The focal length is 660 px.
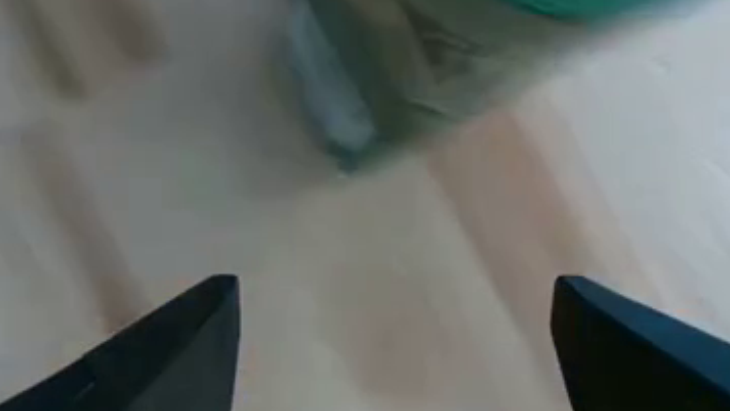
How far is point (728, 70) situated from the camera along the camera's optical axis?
0.195m

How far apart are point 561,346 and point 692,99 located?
0.395 ft

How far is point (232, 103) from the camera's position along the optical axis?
16.5 cm

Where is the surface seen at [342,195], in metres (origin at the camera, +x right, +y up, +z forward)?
(-0.006, 0.003, 0.169)

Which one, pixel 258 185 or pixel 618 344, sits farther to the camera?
pixel 258 185

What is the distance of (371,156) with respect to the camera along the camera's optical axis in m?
0.166

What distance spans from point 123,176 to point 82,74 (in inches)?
1.07

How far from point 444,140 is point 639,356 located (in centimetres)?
10.1

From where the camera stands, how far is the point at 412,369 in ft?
0.556

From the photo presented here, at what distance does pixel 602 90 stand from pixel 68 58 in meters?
0.142

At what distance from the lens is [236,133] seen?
16.5cm

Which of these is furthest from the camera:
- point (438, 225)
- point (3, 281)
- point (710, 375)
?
point (438, 225)

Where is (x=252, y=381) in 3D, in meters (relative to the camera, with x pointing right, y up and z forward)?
(-0.027, -0.043, 0.161)

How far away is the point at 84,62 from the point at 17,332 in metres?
0.066

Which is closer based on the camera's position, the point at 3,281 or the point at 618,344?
the point at 618,344

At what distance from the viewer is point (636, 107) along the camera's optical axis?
0.188m

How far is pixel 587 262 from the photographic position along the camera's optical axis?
18.2 cm

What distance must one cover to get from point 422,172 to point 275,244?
43mm

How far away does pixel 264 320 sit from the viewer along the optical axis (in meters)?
0.163

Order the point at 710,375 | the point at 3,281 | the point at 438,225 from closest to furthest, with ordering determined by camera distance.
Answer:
the point at 710,375, the point at 3,281, the point at 438,225

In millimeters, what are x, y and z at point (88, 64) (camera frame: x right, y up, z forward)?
(-68, 35, 159)

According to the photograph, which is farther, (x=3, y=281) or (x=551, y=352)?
(x=551, y=352)

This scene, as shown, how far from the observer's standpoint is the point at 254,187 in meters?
0.165
